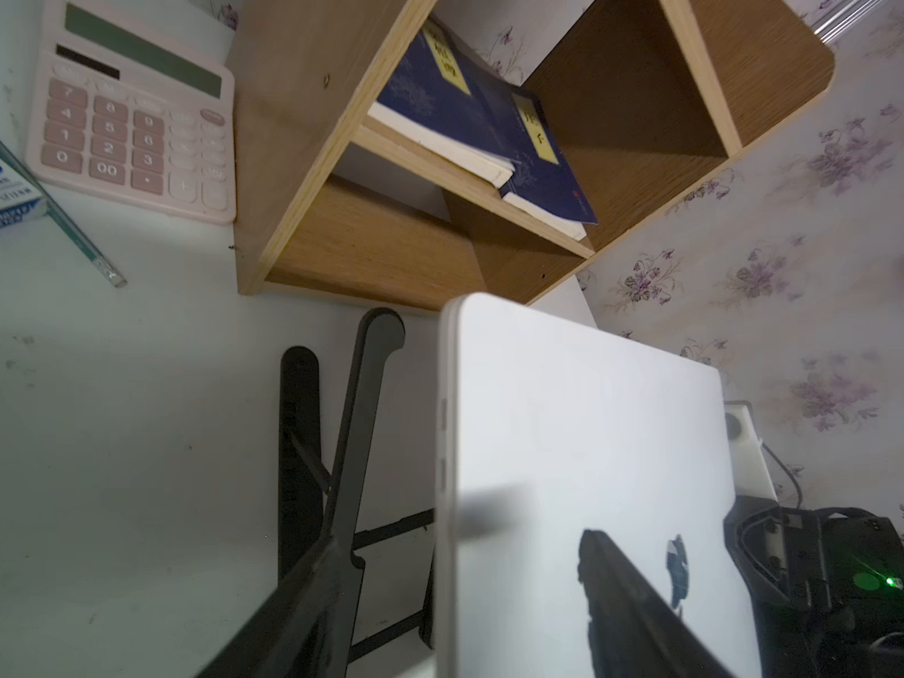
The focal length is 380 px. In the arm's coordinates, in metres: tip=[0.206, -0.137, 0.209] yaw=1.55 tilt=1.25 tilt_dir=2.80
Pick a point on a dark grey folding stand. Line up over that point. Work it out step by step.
Dark grey folding stand: at (299, 422)
Where the gripper would land: (211, 603)
Offset right in the picture ≈ 0.019 m
Offset up in the picture ≈ 0.108 m
Picture right, in the arm's axes = (cos(yaw), sin(yaw)) = (cos(1.55), sin(1.55)) = (0.021, 1.000)
Picture up, in the arm's axes = (-sin(yaw), cos(yaw)) = (-1.000, 0.021)
Move = offset right · picture right + offset up · picture up = 0.019 · (0.021, 1.000) + 0.108 · (-1.000, 0.021) = (-0.108, 0.021) m
Target = tip + move = (0.206, -0.137) + (-0.108, 0.021) = (0.098, -0.116) m
Length of the move = √((-0.108)² + 0.021²) = 0.110 m
Lined up before moving (within 0.02 m)? 0.110 ≥ 0.02, so no
